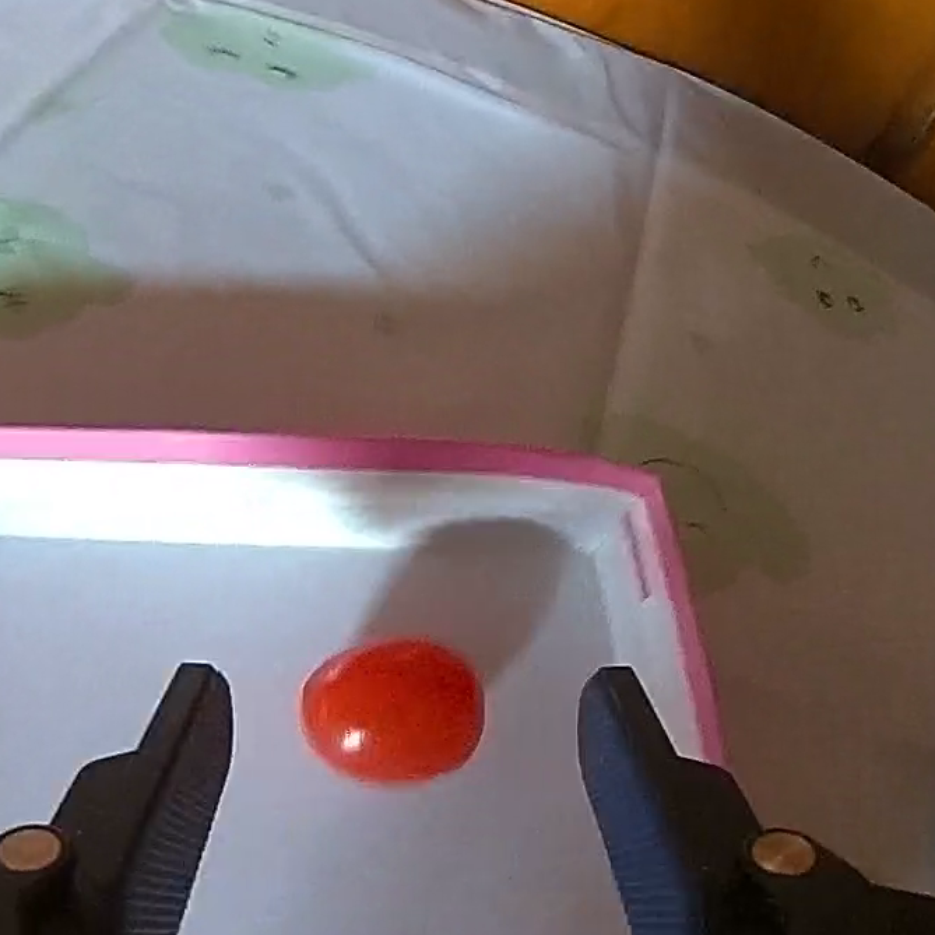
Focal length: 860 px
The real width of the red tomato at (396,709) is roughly 3 cm.
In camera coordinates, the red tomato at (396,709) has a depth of 14 cm.
